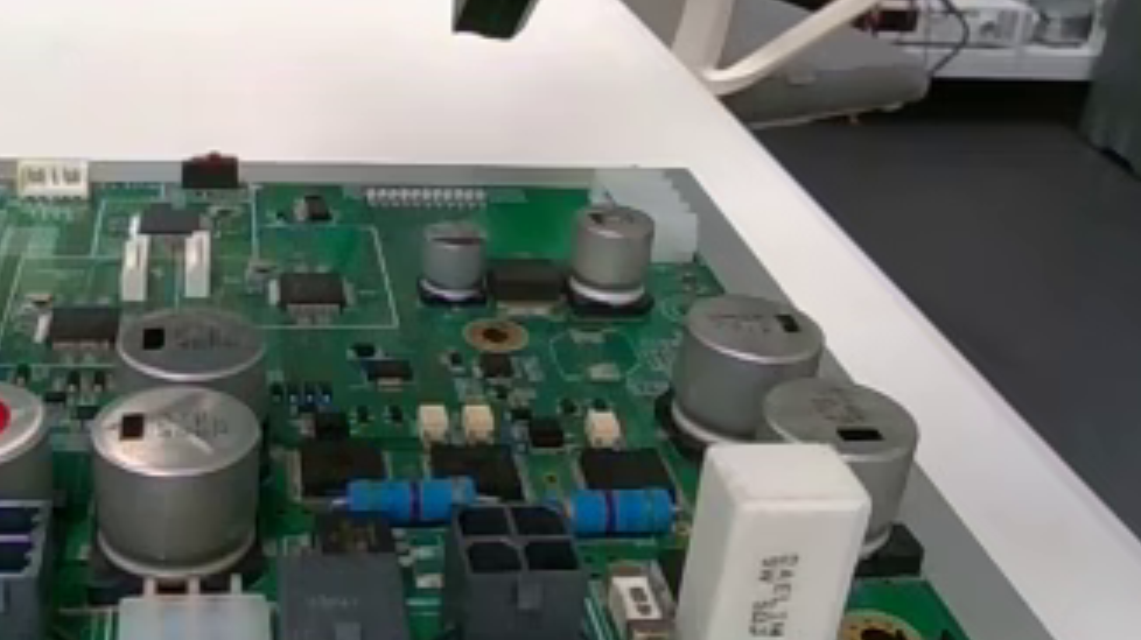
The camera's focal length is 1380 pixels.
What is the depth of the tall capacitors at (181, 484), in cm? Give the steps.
Physical span: about 1.7 cm
Edges: (92, 484), (257, 484)
Apparent span = 257 - 92 = 165 px
Depth = focal length * physical span / apparent span = 1380 * 1.7 / 165 = 14.2 cm
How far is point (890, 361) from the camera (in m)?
0.543
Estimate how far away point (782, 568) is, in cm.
13.3
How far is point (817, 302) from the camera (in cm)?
58.6
